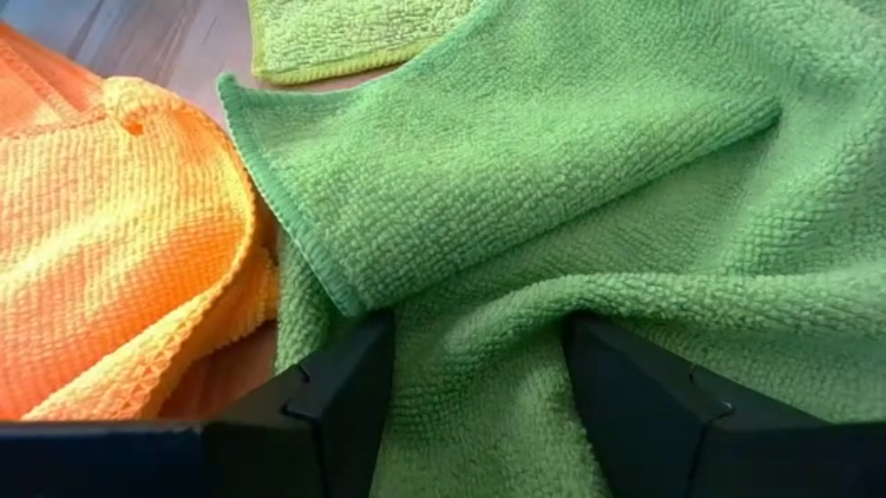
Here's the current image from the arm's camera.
1. What is the full left/right, up/down, forward/back move of the jaws toward the green cloth @ (613, 159) (mm)? No need to be exact.
29 to the right, then 40 up, then 8 forward
2. Do I correct left or right to get aligned with the orange towel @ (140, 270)?
left
3. Along the viewing direction, how far away is the orange towel (mm)? No need to be exact. Number only.
95
